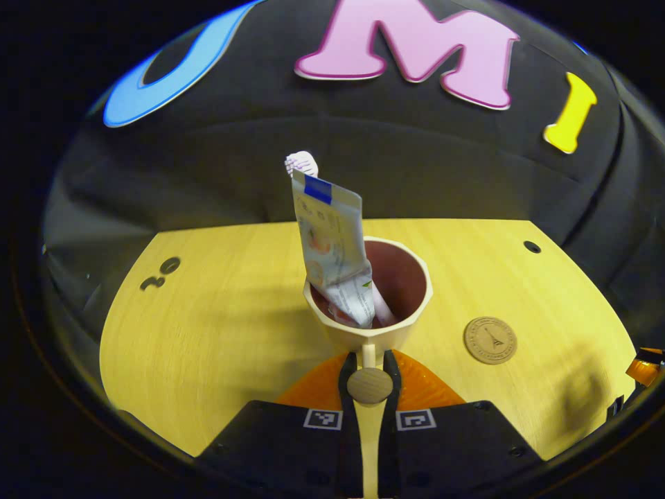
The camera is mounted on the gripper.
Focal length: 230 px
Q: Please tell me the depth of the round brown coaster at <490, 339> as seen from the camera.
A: 9.0 inches
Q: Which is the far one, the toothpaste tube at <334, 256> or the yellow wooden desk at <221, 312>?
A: the yellow wooden desk
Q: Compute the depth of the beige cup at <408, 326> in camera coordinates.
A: 4.5 inches
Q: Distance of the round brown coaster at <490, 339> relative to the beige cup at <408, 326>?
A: 9.0 inches
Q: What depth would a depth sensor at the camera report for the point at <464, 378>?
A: 7.5 inches
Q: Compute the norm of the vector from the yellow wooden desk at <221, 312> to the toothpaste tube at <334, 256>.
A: 10.1 inches
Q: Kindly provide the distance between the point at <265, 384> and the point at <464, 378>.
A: 9.4 inches
